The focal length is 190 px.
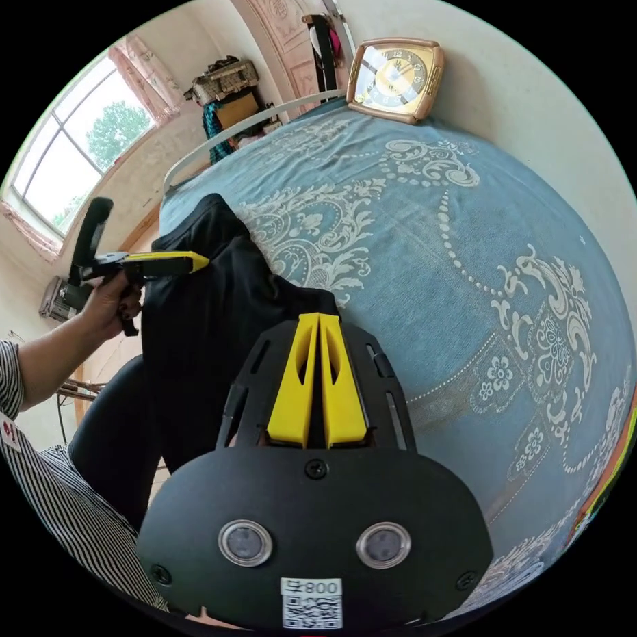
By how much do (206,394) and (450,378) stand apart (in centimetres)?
29.2

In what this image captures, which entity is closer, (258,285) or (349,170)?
(258,285)

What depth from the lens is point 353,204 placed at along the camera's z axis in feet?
0.95

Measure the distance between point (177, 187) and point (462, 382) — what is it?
998mm

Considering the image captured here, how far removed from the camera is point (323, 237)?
0.28 meters

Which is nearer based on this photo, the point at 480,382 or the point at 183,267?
the point at 480,382

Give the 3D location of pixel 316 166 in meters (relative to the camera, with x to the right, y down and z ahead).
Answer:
(-0.005, -0.347, 0.361)

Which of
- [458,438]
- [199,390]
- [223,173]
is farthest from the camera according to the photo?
[223,173]

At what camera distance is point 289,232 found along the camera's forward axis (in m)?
0.30

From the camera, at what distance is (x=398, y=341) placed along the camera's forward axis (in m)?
0.20

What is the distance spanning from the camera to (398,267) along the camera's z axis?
0.23 metres

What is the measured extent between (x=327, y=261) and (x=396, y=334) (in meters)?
0.13

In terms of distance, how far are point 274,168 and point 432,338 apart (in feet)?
1.71

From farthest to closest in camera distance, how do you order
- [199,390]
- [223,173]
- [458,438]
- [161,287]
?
[223,173] → [161,287] → [199,390] → [458,438]

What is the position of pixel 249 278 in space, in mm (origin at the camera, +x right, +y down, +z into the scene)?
(-92, -54, 243)

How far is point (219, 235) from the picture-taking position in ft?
0.94

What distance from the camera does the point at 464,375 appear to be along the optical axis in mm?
166

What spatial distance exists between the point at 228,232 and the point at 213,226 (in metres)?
0.04

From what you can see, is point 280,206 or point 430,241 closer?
point 430,241

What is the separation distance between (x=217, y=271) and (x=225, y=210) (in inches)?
5.28

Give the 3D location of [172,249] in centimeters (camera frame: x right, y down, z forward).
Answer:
(-28.6, -13.7, 30.1)

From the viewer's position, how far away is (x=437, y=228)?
0.23 meters

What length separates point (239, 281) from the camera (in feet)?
0.82
